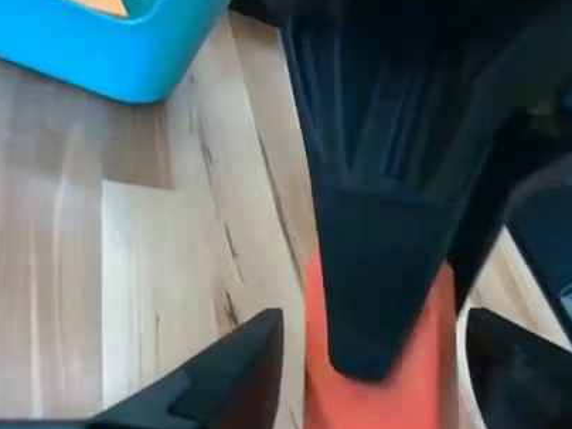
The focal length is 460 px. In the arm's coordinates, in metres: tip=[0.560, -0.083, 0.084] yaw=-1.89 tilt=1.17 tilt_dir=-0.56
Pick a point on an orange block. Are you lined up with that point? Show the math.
Orange block: at (380, 426)
Spot straight below the gripper: (379, 331)
Gap right in the image ~ 0.000 m
Gap up in the image ~ -0.023 m
Image right, in the arm's axes = (cos(yaw), sin(yaw)) = (cos(-1.89), sin(-1.89)) = (-0.314, -0.949)
Image up, in the arm's axes = (-sin(yaw), cos(yaw)) = (0.949, -0.314)
Move = gap right * image right + gap up * image up = 0.000 * (-0.314, -0.949) + (-0.023) * (0.949, -0.314) = (-0.022, 0.007) m
New position = tip + move = (0.560, -0.083) + (-0.022, 0.007) = (0.538, -0.076) m
Length of the move = sqrt((-0.022)**2 + 0.007**2) = 0.023 m
Lined up (within 0.02 m)? 0.023 >= 0.02, so no
